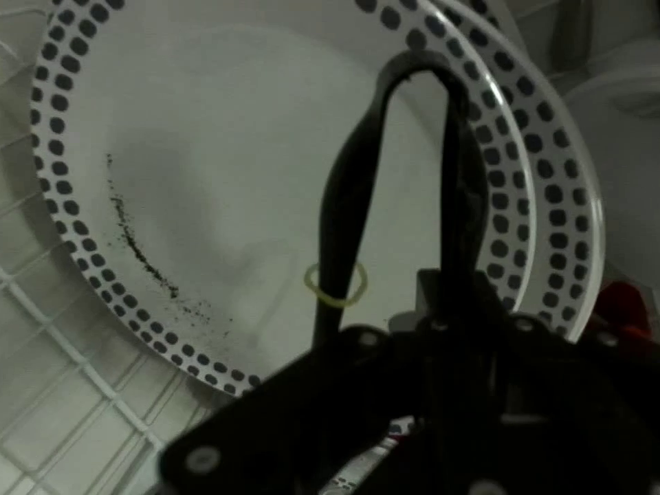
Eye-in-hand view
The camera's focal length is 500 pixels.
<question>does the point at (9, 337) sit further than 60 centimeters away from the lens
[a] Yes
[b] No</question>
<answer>b</answer>
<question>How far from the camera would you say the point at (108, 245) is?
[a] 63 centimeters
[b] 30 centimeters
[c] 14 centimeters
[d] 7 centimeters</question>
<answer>b</answer>
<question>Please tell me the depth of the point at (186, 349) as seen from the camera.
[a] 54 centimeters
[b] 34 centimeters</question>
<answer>b</answer>
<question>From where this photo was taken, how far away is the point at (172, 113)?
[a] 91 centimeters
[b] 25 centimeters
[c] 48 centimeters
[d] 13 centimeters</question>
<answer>b</answer>
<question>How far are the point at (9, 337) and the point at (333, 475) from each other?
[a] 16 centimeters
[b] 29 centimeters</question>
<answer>b</answer>
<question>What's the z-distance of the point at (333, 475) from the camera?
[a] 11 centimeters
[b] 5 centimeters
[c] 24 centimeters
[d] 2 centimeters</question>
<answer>a</answer>
